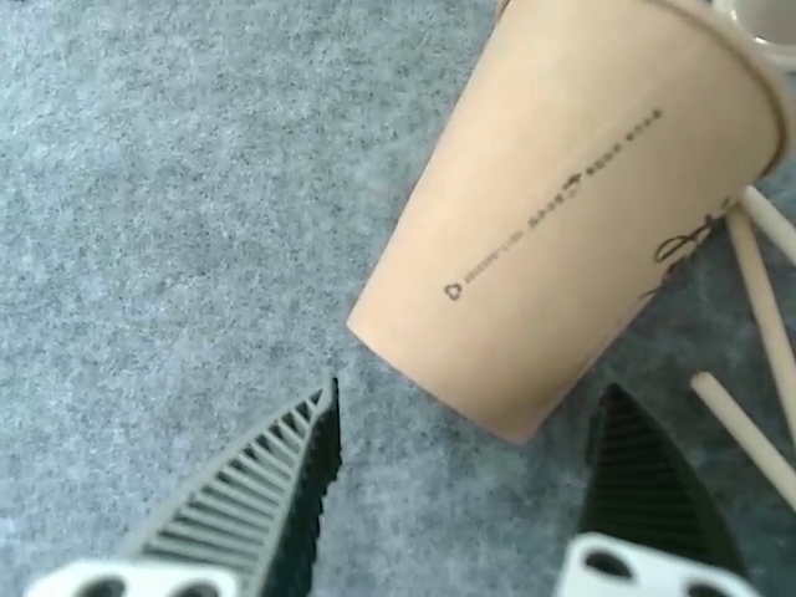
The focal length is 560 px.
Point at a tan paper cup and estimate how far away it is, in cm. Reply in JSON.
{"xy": [610, 123], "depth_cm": 9.9}
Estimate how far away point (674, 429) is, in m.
0.143
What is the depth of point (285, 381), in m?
0.171
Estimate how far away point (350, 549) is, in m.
0.155
